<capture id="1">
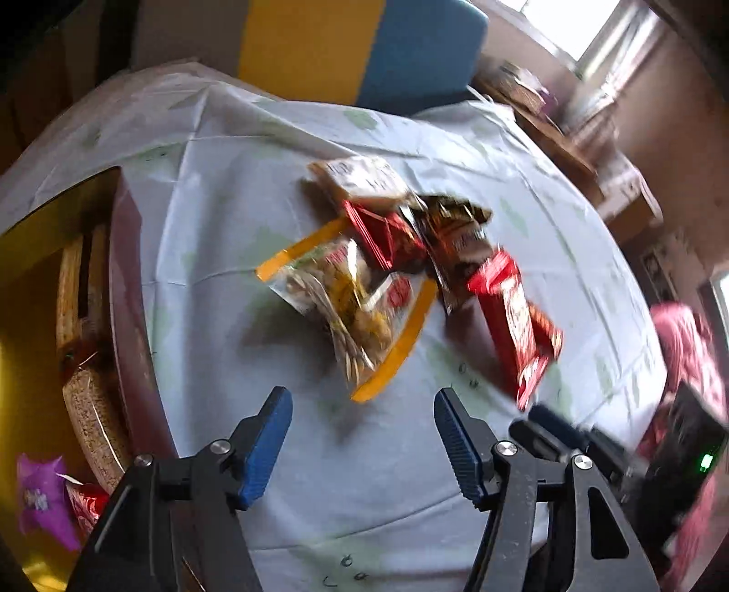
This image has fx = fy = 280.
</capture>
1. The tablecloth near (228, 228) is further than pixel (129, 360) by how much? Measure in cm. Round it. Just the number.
9
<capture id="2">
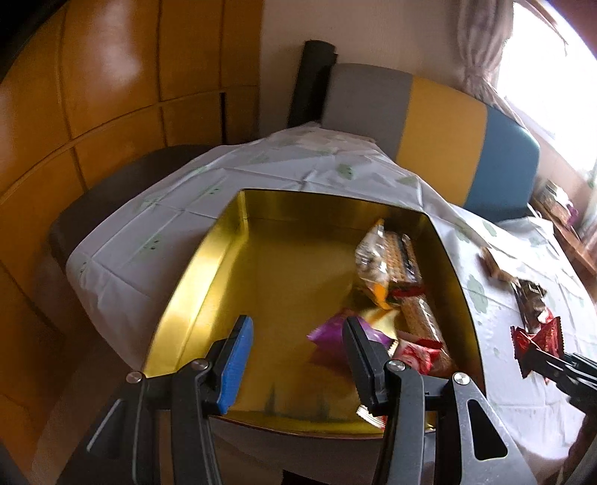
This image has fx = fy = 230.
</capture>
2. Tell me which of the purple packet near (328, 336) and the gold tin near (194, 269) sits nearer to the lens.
purple packet
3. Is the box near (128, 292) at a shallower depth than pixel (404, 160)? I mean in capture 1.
yep
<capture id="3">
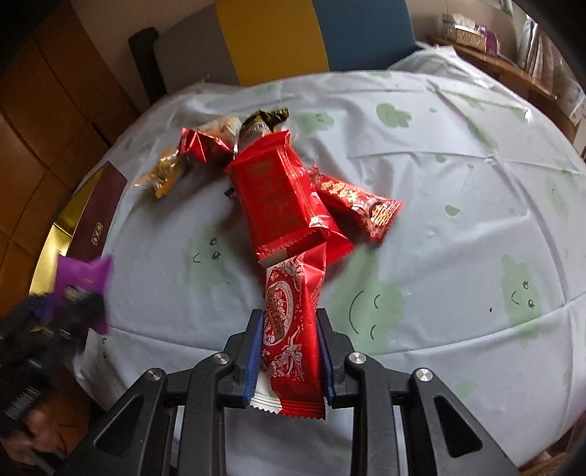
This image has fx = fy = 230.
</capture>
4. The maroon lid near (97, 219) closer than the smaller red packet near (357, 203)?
nope
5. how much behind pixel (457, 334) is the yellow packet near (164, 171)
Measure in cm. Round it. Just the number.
10
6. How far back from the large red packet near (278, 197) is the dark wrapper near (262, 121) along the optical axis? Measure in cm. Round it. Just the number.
4
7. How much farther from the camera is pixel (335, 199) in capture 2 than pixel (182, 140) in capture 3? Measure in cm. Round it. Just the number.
11
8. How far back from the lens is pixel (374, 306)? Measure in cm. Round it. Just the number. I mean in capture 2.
24
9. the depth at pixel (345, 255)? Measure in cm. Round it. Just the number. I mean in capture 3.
14
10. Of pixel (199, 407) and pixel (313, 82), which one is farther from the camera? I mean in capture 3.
pixel (313, 82)
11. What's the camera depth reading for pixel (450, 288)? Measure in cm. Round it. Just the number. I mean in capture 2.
21
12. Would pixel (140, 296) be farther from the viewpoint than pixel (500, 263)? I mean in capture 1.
nope
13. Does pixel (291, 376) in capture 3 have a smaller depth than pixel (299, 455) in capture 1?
yep
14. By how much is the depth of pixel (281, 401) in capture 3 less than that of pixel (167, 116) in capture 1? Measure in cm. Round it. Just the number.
13
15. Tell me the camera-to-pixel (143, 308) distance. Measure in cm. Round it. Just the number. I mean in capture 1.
14
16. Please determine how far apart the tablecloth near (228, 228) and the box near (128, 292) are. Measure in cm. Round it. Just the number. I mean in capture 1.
9
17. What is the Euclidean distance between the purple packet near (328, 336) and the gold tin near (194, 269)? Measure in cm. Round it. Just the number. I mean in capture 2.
14
